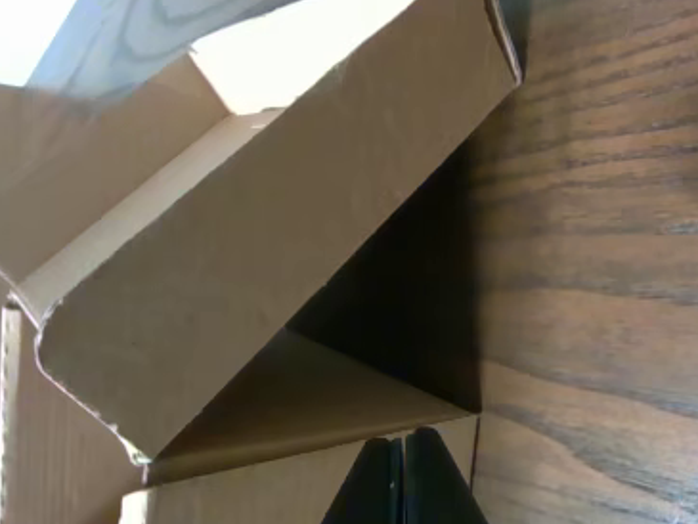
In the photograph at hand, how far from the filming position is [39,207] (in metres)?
0.278

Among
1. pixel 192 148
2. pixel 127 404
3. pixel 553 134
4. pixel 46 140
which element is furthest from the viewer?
pixel 46 140

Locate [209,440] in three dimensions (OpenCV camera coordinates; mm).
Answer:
(-31, 40, 142)

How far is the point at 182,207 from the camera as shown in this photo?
119 millimetres

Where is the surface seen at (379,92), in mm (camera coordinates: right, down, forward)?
(7, -39, 142)

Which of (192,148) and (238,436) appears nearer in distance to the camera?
(238,436)

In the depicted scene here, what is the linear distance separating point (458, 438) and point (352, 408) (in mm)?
32

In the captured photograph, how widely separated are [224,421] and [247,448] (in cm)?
1.8

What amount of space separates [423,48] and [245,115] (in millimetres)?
173

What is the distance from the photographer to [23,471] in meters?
0.280

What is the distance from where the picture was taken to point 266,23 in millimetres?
243

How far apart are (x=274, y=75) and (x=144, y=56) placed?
0.233 m

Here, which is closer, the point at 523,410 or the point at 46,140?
the point at 523,410

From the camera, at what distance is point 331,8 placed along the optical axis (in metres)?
0.206

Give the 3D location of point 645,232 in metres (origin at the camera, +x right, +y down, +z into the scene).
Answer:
(0.070, -0.007, 0.141)

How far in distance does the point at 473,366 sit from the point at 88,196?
19.2cm

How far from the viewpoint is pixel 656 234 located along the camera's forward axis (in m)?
0.138

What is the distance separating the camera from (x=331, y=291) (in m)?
0.251

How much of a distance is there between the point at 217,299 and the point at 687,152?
4.20 inches

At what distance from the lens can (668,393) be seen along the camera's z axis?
5.34 inches

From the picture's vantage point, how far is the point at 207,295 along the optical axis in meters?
0.125

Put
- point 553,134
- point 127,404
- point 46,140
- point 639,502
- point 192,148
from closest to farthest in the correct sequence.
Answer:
point 127,404 < point 639,502 < point 553,134 < point 192,148 < point 46,140

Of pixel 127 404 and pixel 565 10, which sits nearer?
pixel 127 404
